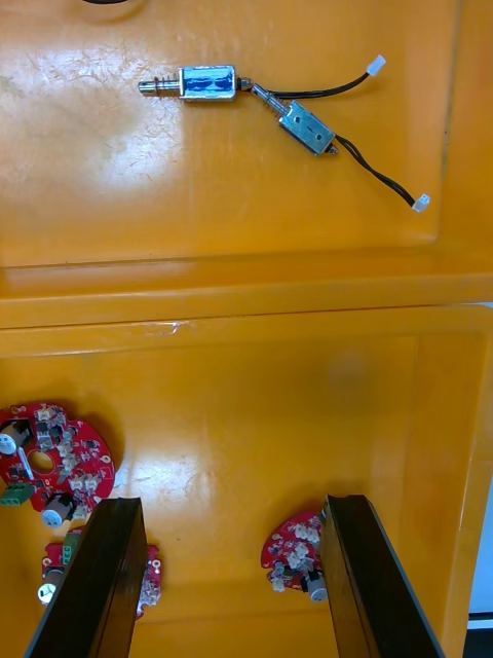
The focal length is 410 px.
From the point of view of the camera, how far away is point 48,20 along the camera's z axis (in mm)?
210

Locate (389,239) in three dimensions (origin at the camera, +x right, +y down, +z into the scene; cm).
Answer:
(9.6, -5.0, 25.3)

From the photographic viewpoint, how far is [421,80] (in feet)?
0.743

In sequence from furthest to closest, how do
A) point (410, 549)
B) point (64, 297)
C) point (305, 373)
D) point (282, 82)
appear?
point (410, 549) → point (305, 373) → point (282, 82) → point (64, 297)

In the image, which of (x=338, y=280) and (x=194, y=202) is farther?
(x=194, y=202)

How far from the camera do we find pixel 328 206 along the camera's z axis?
0.805ft

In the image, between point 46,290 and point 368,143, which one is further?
point 368,143

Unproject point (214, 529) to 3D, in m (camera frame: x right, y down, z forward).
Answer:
(-0.018, 0.164, 0.312)

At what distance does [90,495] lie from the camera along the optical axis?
0.928 ft

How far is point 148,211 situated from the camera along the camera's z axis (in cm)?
24.1

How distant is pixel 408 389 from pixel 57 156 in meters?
0.271

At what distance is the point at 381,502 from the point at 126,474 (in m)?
0.196

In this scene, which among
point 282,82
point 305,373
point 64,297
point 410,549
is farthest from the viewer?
point 410,549

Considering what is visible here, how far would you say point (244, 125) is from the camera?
9.05 inches

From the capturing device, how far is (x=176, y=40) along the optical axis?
0.707ft

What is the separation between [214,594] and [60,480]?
0.165 metres

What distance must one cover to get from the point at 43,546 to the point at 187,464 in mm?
136

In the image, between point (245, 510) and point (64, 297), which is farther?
point (245, 510)

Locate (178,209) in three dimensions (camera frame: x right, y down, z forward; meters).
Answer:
(-0.035, -0.066, 0.242)

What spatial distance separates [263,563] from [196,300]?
23.0 centimetres

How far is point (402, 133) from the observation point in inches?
9.23

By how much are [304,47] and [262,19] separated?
2.7cm

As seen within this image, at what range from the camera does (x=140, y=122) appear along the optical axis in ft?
0.745
